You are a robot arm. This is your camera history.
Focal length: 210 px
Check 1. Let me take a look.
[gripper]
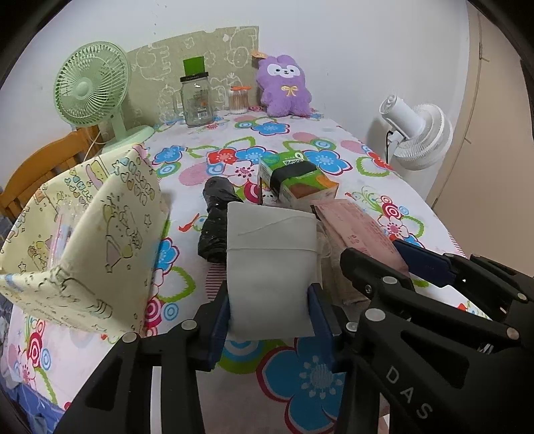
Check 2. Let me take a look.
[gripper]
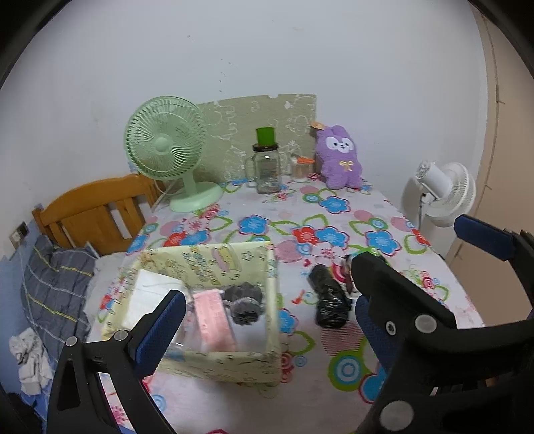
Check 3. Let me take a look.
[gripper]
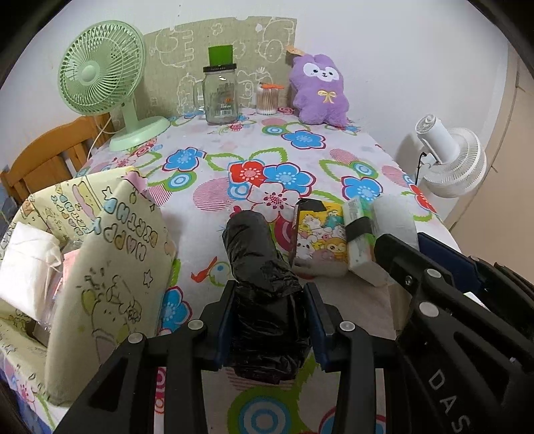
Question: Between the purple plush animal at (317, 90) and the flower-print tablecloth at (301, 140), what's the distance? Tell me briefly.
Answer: 15.8 centimetres

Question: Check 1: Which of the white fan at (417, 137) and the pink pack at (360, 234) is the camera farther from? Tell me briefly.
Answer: Looks like the white fan.

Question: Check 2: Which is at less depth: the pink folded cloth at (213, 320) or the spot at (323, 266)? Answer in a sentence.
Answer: The pink folded cloth at (213, 320) is closer.

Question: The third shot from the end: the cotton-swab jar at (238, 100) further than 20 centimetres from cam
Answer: Yes

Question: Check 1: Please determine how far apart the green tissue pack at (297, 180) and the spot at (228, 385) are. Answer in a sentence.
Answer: I get 17.8 centimetres.

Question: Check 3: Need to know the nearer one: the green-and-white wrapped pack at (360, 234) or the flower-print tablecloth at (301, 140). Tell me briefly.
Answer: The green-and-white wrapped pack.

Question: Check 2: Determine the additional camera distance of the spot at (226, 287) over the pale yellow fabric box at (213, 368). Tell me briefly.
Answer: 13.8 centimetres farther.

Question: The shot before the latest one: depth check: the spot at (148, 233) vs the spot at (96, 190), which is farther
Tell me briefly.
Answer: Probably the spot at (96, 190).

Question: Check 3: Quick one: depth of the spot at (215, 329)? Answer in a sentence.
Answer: The spot at (215, 329) sits about 7.4 centimetres away.

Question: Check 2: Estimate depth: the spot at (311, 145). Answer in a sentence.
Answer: The depth is 64.9 centimetres.

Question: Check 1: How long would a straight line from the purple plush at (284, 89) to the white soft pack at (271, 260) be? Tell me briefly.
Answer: Around 49.4 centimetres.

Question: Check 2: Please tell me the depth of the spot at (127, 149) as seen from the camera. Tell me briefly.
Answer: Close to 38.3 centimetres.

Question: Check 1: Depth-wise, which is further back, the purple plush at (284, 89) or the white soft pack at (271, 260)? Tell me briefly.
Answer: The purple plush, I'd say.

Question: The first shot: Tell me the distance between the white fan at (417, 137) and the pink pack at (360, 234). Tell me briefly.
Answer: Roughly 66.4 centimetres.

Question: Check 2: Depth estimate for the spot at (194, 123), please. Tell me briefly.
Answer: 39.1 centimetres.

